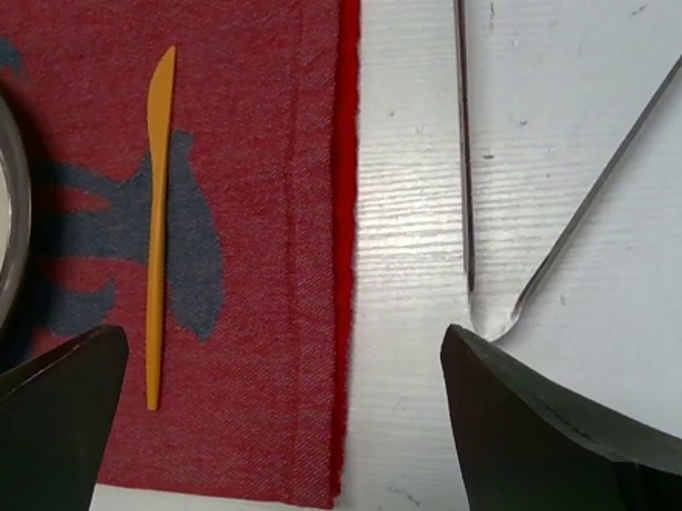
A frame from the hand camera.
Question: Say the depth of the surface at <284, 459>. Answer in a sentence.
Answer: Its depth is about 0.278 meters.

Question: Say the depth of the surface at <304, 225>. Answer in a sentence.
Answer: Its depth is about 0.293 meters.

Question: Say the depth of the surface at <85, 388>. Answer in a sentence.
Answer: Its depth is about 0.123 meters.

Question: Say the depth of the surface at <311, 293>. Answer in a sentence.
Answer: Its depth is about 0.289 meters.

